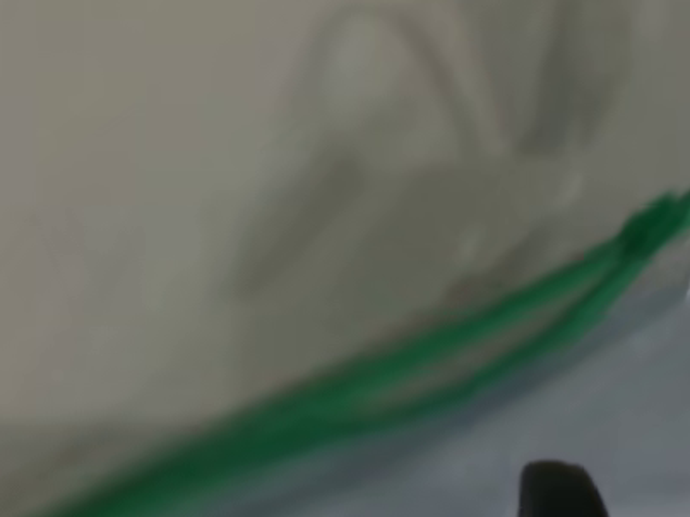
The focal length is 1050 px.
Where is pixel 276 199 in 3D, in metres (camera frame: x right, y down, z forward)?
(-0.018, -0.016, 0.281)

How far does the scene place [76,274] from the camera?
0.837 ft

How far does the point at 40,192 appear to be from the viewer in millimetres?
257

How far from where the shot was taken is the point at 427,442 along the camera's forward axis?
26.7 cm

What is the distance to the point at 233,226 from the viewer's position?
27.5 centimetres

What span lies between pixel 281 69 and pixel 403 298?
2.83 inches

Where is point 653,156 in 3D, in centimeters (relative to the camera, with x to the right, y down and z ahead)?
(9.2, -3.0, 31.2)

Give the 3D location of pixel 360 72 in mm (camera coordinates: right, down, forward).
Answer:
(4, -52, 298)

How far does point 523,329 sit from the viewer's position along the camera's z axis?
0.284 metres

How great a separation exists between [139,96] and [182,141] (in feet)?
0.051

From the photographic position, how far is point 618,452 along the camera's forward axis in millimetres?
280

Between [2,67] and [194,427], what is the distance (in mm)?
98

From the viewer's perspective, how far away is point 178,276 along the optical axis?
0.264 metres

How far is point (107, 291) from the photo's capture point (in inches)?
10.07

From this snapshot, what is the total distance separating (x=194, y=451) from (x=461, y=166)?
109 mm

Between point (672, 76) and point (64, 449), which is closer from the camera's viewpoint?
point (64, 449)

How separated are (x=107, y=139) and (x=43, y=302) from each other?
4.6cm

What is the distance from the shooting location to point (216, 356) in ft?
0.851

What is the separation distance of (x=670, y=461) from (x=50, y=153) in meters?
0.180
